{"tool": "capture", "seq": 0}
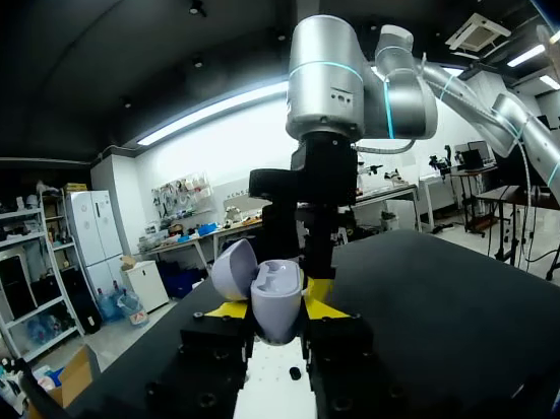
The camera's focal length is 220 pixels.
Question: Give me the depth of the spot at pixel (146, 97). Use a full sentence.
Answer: The camera sees the spot at pixel (146, 97) at a depth of 9.0 feet.

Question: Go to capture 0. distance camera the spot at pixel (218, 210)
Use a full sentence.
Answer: By my estimate, the spot at pixel (218, 210) is 10.6 feet from the camera.

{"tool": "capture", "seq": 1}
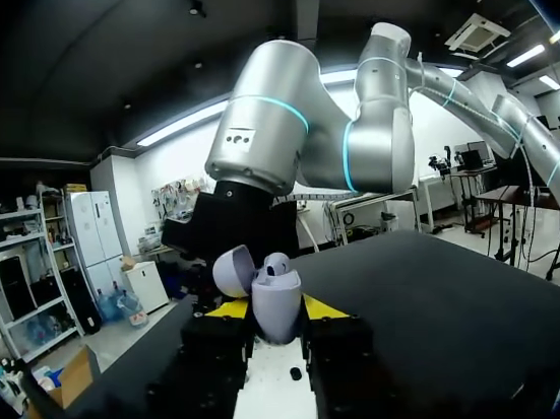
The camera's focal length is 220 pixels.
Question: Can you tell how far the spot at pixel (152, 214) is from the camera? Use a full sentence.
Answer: The spot at pixel (152, 214) appears at a camera distance of 11.1 feet.

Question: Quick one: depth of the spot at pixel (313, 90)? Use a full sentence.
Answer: From the lens, the spot at pixel (313, 90) is about 0.7 feet away.

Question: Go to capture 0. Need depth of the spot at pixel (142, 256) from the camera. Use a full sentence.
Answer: In camera coordinates, the spot at pixel (142, 256) has a depth of 9.7 feet.

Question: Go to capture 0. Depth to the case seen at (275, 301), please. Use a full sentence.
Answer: By my estimate, the case seen at (275, 301) is 0.3 feet from the camera.

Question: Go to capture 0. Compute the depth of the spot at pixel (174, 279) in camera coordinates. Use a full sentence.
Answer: The spot at pixel (174, 279) appears at a camera distance of 8.4 feet.

